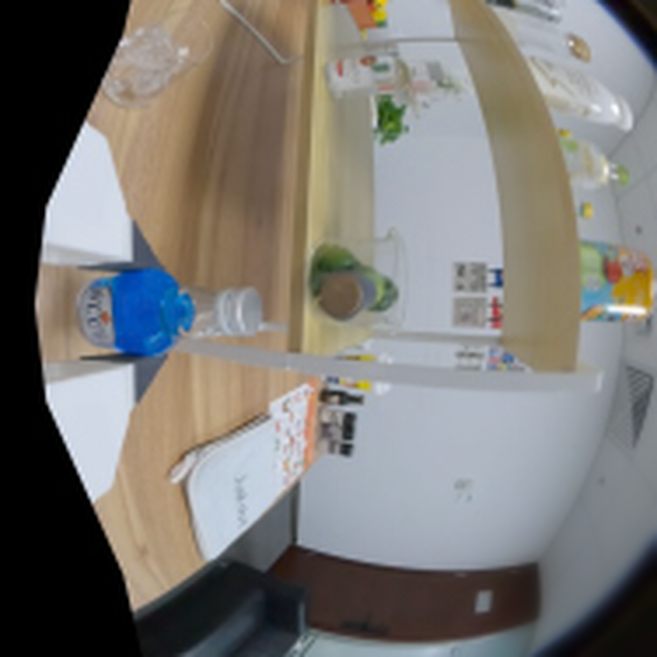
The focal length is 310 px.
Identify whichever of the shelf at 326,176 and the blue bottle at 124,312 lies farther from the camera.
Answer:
the shelf
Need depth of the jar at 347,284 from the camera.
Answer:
12.5 cm
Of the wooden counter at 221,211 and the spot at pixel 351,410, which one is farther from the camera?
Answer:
the spot at pixel 351,410
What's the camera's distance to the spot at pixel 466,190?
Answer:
175.3 cm
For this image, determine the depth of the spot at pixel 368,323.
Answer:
18.6 cm
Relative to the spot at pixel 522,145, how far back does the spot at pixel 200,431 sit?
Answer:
14.7 cm
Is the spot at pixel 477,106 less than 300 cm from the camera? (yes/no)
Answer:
yes
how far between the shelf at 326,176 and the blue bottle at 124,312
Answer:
17.2 cm
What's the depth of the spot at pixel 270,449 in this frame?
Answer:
43.9 cm
